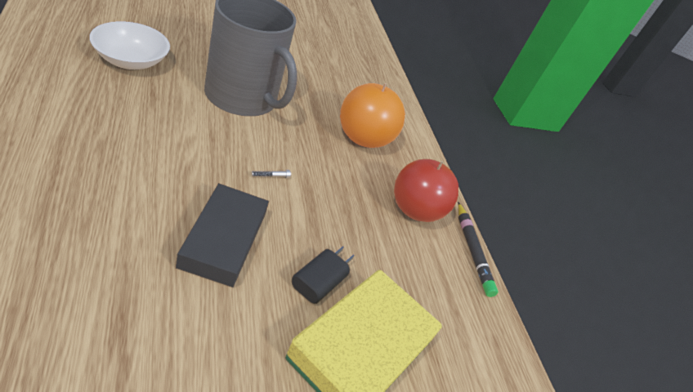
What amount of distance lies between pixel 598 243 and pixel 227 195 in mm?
1500

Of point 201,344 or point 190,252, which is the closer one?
point 201,344

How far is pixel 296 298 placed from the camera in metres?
0.445

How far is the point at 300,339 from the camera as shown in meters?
0.386

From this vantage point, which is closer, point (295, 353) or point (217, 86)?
point (295, 353)

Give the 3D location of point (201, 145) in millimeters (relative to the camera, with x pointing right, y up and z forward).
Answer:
(-152, 53, 544)

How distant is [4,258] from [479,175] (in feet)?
4.962

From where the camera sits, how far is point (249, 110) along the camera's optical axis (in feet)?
1.955

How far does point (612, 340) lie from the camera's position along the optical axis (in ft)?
4.498

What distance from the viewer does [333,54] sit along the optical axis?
0.765 m

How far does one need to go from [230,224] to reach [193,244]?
39mm

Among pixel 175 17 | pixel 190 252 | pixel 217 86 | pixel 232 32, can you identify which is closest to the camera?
pixel 190 252

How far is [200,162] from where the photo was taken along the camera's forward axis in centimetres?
52.6

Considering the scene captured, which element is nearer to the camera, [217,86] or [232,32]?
[232,32]

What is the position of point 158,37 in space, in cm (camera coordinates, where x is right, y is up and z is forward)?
(-22.5, 19.1, 62.3)

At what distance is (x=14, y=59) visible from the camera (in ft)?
1.812

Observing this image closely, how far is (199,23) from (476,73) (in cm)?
175.8

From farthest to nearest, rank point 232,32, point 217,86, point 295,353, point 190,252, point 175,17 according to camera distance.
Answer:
point 175,17, point 217,86, point 232,32, point 190,252, point 295,353

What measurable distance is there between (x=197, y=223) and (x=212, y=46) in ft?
0.722

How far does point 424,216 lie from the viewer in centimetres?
53.1

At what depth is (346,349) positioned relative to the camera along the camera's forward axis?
15.42 inches

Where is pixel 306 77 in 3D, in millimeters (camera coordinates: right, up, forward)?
(-53, 160, 699)

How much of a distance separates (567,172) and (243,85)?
1626 millimetres
